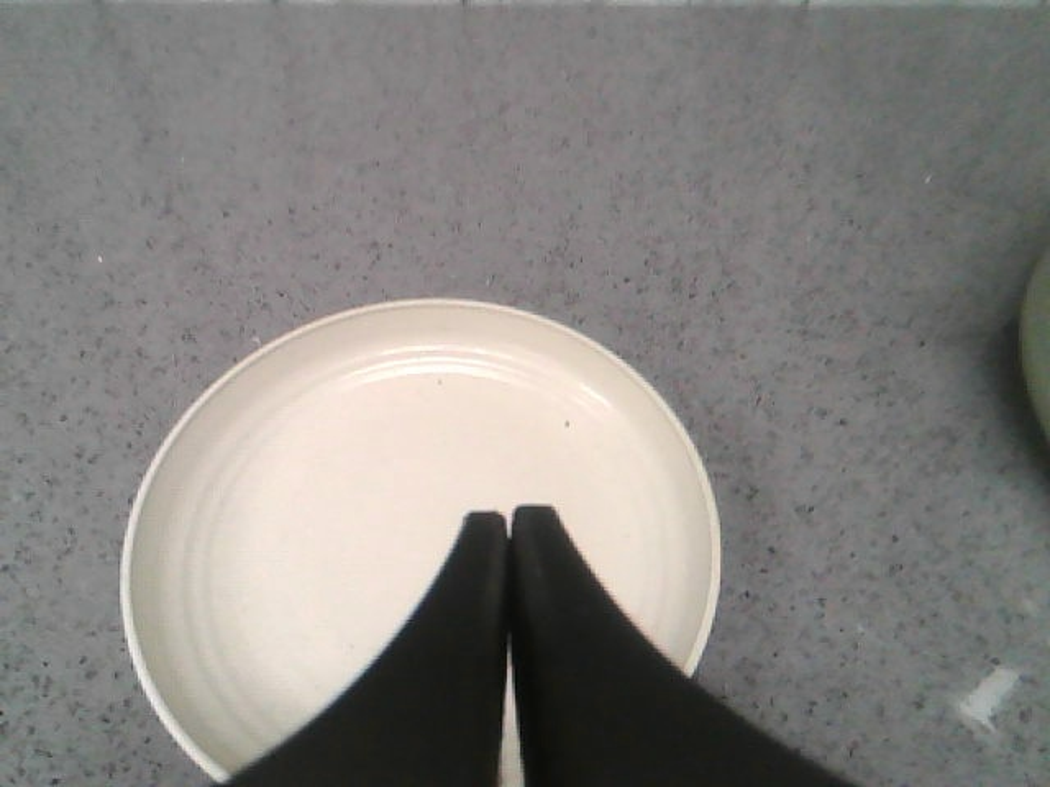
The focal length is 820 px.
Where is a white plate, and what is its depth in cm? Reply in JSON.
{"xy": [304, 500], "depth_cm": 30.7}
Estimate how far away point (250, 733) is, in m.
0.245
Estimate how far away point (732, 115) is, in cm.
49.1
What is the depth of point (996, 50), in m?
0.547
